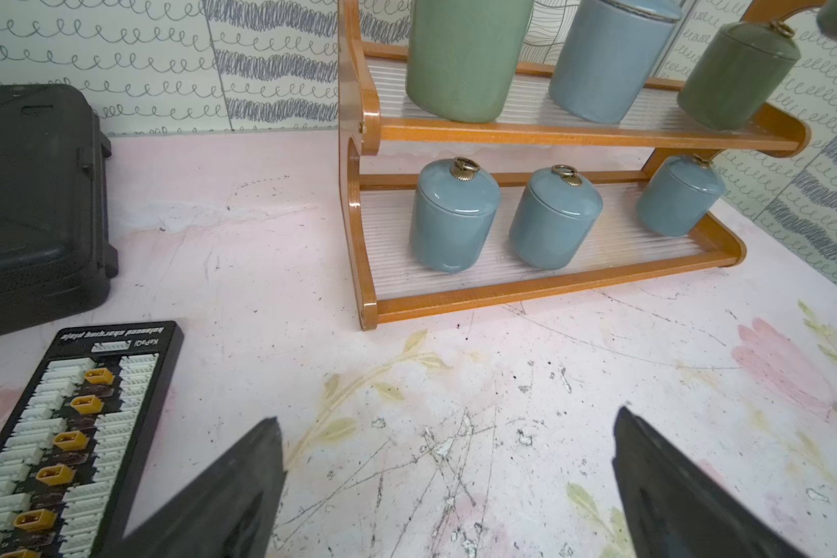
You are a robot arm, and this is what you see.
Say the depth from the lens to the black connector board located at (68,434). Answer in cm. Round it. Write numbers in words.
Nineteen centimetres.

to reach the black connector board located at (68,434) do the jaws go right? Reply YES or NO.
NO.

